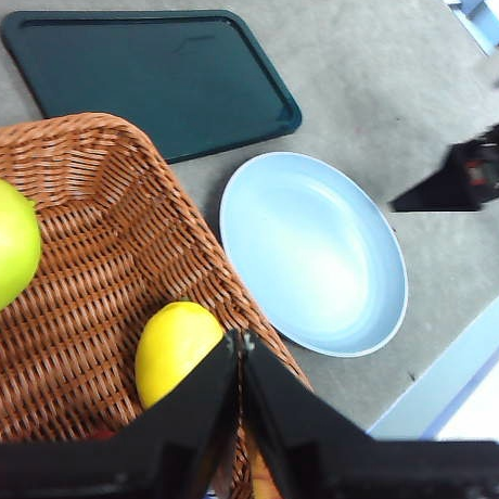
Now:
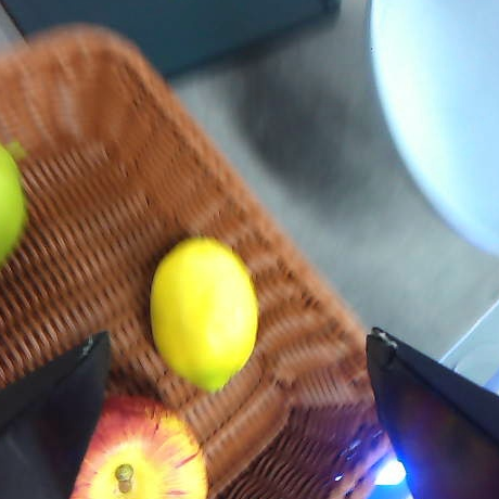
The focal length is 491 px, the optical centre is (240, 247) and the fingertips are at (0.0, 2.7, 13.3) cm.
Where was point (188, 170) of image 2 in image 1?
[179, 239]
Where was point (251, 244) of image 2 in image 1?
[228, 309]
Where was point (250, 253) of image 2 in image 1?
[226, 317]
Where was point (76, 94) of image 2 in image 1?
[86, 165]
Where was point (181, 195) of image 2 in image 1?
[169, 259]
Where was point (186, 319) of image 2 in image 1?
[173, 366]
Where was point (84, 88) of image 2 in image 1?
[95, 161]
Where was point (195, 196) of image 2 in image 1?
[183, 261]
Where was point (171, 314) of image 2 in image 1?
[160, 361]
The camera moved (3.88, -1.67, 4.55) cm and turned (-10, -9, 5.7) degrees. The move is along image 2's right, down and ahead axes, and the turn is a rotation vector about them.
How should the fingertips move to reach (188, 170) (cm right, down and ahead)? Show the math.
In image 1: (179, 239)
Lens distortion: small
With the camera's turn undone = (179, 239) rotated by (10, 9, -5.7) degrees = (251, 155)
Disparity in x = 251 − 188 = 63 px
Pixels from centre = 251 − 240 = 11 px
Depth = (focal length × move right − pixels from centre × move ahead) ÷ disparity = (491 × 3.88 − 11 × 4.55) ÷ 63 = (1905.08 − 50.05) ÷ 63 = 1855.03 ÷ 63 = 29.4 cm
Right of the camera = (x − centre x) × depth ÷ focal length = (188 − 240) × 29.4 ÷ 491 = -3.1 cm
Down from the camera = (y − centre y) × depth ÷ focal length = (170 − 247) × 29.4 ÷ 491 = -4.6 cm
From the fingertips = (right, down, depth) − fingertips = (-3.1, -4.6, 29.4) − (0.0, 2.7, 13.3) = (-3.1, -7.3, 16.1) cm
Would closing now pinch that exact spot? no
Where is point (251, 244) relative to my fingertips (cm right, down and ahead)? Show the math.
In image 1: (228, 309)
Lens distortion: small
With the camera's turn undone = (228, 309) rotated by (10, 9, -5.7) degrees = (307, 220)
Disparity in x = 307 − 251 = 56 px
Pixels from centre = 307 − 240 = 67 px
Depth = (focal length × move right − pixels from centre × move ahead) ÷ disparity = (491 × 3.88 − 67 × 4.55) ÷ 56 = (1905.08 − 304.85) ÷ 56 = 1600.23 ÷ 56 = 28.6 cm
Right of the camera = (x − centre x) × depth ÷ focal length = (251 − 240) × 28.6 ÷ 491 = 0.6 cm
Down from the camera = (y − centre y) × depth ÷ focal length = (244 − 247) × 28.6 ÷ 491 = -0.2 cm
From the fingertips = (right, down, depth) − fingertips = (0.6, -0.2, 28.6) − (0.0, 2.7, 13.3) = (0.6, -2.9, 15.3) cm
Would closing now pinch that exact spot? no
